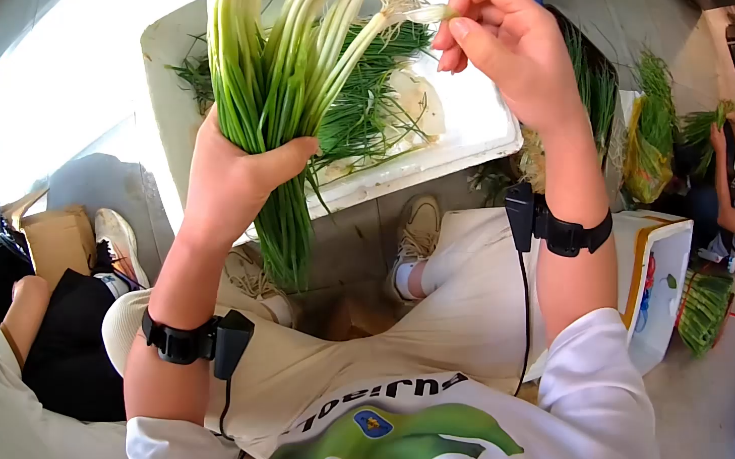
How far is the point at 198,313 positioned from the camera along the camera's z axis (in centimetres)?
22.7

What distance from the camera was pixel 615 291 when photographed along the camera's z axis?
25.8 cm

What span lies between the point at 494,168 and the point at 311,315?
60.6cm

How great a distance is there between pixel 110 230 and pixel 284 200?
2.211 feet

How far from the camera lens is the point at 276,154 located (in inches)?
7.89

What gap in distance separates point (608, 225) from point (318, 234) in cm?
61.5

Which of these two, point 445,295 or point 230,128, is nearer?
point 230,128

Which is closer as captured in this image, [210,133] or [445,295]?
[210,133]

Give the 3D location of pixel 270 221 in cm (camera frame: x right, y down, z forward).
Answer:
(-8.7, -0.7, 27.1)

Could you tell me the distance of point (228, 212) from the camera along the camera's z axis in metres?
0.197

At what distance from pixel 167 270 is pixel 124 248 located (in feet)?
2.038

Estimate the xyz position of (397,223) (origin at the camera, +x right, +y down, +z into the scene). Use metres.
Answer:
(0.075, -0.015, 0.765)

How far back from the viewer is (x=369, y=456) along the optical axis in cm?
23.1

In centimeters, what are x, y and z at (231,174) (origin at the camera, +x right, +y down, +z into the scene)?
(-9.2, -3.7, 19.3)

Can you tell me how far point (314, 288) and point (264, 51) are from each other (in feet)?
2.135

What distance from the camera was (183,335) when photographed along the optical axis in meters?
0.221

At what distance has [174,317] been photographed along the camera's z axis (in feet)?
0.700

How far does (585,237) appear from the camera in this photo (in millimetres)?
224

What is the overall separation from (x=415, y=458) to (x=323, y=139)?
0.606 m

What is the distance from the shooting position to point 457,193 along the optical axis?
0.791 m
